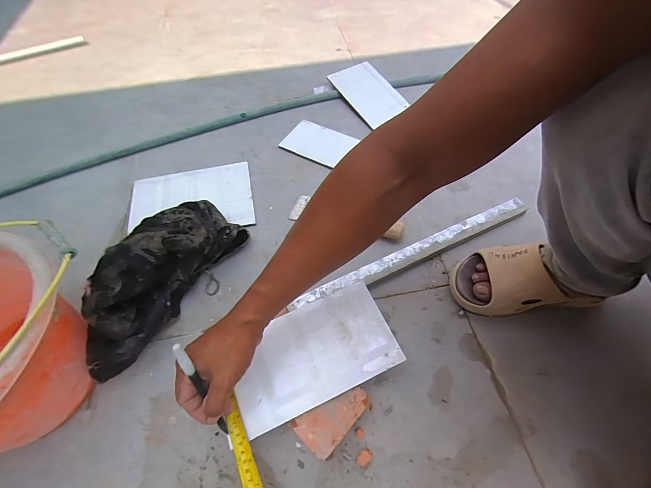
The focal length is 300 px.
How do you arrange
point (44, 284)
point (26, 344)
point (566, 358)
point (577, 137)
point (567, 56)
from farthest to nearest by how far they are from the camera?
point (566, 358)
point (44, 284)
point (26, 344)
point (577, 137)
point (567, 56)

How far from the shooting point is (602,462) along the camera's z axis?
393 mm

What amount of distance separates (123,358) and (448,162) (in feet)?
1.558

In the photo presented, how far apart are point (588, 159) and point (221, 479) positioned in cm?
53.1

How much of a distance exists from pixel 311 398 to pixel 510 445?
11.07 inches

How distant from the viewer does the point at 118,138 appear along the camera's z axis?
72.2cm

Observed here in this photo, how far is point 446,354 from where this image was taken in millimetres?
468

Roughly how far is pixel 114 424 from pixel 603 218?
0.631 meters

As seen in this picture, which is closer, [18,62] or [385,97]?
[385,97]

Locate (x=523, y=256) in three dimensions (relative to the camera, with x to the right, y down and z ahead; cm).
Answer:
(31.6, 2.0, 47.8)

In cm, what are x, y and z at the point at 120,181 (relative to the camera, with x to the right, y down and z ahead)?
(-45.0, -13.7, 65.7)

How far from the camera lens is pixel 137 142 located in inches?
28.35

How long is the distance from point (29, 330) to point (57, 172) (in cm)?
52.2

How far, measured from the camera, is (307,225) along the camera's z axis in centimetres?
30.6

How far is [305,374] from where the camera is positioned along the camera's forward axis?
40.4 cm

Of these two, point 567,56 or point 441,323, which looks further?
point 441,323

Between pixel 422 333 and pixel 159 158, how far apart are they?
0.679 meters

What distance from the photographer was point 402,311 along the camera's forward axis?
508 millimetres

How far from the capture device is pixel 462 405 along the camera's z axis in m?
0.434

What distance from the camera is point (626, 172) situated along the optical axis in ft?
0.684

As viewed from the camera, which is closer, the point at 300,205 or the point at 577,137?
the point at 577,137

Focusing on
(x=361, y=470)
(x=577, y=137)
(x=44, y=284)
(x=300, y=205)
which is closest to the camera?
(x=577, y=137)

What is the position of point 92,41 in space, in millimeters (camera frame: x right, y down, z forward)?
(-731, -637, 938)
